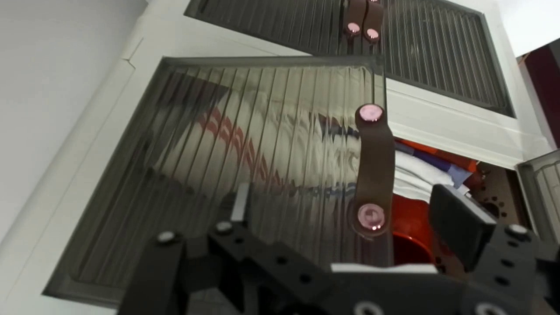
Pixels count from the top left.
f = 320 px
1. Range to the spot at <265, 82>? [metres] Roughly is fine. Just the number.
0.32
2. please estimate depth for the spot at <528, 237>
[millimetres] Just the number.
112
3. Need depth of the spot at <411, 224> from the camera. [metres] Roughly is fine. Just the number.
0.35
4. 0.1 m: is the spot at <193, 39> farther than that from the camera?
Yep.
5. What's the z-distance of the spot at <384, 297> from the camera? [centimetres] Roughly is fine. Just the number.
8
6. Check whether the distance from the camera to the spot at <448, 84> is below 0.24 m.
Nope.
